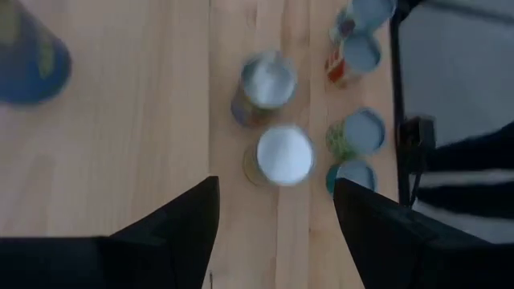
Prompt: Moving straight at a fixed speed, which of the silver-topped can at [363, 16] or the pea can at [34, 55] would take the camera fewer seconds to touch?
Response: the pea can

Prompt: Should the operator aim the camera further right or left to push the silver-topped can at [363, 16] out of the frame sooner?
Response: left

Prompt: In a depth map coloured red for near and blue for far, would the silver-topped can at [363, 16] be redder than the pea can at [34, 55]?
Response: no

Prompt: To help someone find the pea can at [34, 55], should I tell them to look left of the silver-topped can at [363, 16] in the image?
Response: yes

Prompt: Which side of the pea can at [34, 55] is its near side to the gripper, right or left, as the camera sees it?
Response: right

